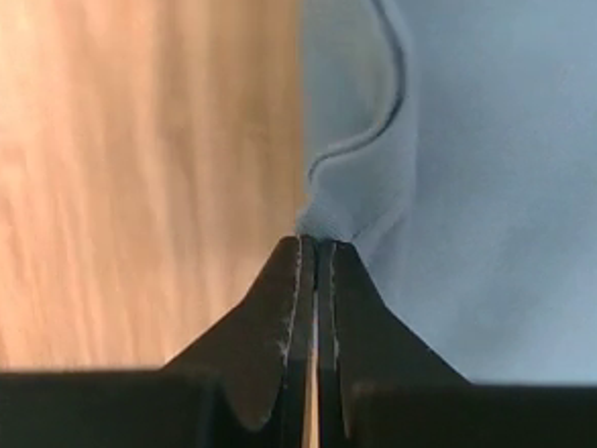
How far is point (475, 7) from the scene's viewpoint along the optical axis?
5.95 inches

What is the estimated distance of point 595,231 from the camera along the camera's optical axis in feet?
0.591

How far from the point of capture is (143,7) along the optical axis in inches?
5.77

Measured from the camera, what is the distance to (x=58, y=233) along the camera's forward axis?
0.548ft

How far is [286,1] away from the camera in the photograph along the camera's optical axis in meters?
0.150

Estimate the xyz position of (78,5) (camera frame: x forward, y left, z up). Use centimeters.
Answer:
(14.5, 4.0, 4.0)

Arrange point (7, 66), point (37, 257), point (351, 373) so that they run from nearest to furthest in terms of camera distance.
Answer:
point (351, 373), point (7, 66), point (37, 257)

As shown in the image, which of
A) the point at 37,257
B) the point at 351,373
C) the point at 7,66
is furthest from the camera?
the point at 37,257

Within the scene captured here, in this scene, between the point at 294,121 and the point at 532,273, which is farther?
the point at 532,273

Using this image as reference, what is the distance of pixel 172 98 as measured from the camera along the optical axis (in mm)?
156

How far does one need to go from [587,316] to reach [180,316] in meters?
0.097

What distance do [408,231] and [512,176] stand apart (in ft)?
0.083

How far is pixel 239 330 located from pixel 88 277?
3.31 inches

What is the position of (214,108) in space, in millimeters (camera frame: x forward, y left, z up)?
(158, 16, 23)

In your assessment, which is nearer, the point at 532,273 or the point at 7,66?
the point at 7,66

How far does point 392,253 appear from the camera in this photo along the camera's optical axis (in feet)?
0.582

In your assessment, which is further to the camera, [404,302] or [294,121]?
[404,302]

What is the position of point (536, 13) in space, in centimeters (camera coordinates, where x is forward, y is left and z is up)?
(15.3, -4.7, 4.2)

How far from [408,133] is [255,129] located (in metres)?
0.031

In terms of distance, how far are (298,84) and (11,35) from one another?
5.5 centimetres

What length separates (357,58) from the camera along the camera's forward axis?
0.508 feet

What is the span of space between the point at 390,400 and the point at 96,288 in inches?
5.77

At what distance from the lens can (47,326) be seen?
177 mm
